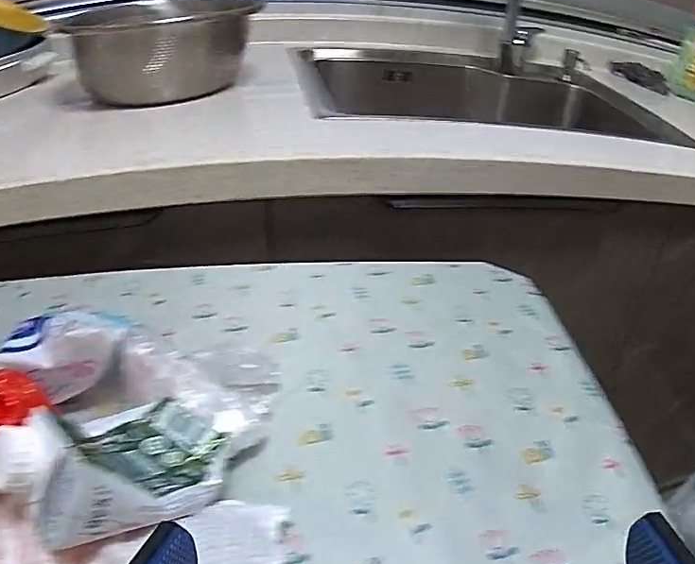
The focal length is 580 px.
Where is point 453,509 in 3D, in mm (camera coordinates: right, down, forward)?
(57, 124, 298)

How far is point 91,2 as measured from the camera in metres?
0.912

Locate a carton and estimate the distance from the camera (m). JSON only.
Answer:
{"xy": [112, 482], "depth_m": 0.207}

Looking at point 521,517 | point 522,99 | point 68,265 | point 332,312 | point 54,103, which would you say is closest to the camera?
point 521,517

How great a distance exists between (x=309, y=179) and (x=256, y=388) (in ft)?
0.810

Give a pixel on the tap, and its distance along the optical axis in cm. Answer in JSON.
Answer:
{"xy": [515, 4], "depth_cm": 90.8}

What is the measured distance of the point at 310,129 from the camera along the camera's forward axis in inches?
23.70

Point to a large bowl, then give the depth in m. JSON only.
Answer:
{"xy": [160, 47], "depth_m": 0.621}

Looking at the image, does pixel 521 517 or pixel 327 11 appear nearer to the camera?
pixel 521 517

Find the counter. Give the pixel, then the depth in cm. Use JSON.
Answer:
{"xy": [217, 161], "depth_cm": 52.4}

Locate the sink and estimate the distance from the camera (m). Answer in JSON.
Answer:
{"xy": [481, 94], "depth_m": 1.017}

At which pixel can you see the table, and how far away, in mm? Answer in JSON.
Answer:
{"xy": [453, 406], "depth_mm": 366}

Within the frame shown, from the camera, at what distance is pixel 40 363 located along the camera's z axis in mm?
312

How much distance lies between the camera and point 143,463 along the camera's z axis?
0.885 feet

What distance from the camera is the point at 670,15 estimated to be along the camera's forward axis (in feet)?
3.670

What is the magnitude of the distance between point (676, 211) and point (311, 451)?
0.582 meters

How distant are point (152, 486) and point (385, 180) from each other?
1.267ft

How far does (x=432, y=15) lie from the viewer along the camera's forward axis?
104.6 cm

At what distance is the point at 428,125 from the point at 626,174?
23.1cm

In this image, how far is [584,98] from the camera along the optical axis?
0.984 metres

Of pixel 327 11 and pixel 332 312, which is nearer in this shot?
pixel 332 312

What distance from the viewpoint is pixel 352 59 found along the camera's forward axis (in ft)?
3.190

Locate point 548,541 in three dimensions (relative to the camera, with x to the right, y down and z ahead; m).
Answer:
(0.108, 0.139, 0.279)
